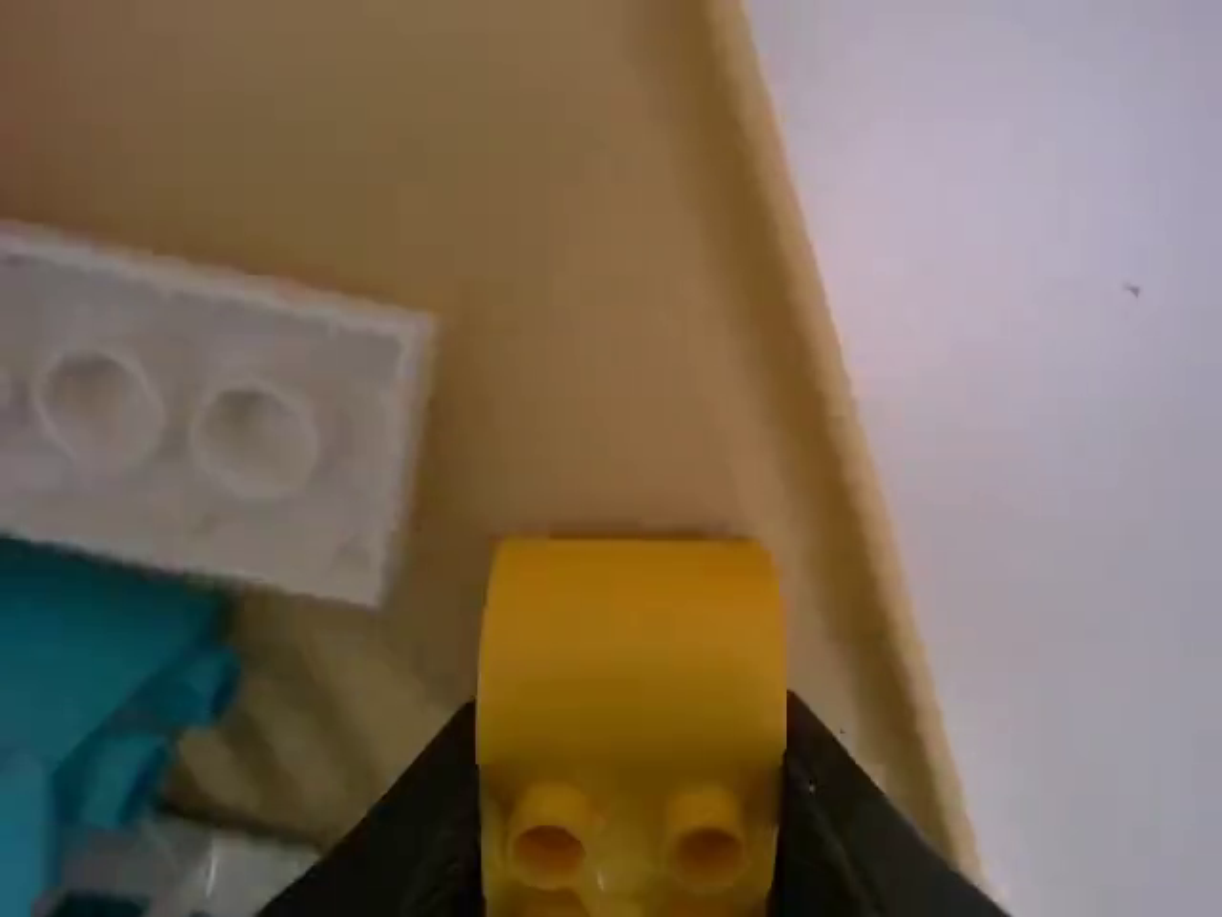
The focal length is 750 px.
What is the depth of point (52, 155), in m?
0.082
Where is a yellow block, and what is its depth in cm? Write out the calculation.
Location: (634, 654)
Opposite edges: (478, 728), (783, 728)
Span in the image = 783 - 478 = 305 px
Real span: about 3.1 cm
Distance from the camera = focal length * real span / span in the image = 750 * 3.1 / 305 = 7.6 cm
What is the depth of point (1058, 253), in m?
0.088
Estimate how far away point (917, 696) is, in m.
0.105
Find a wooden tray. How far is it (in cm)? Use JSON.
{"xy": [545, 172], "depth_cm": 8.2}
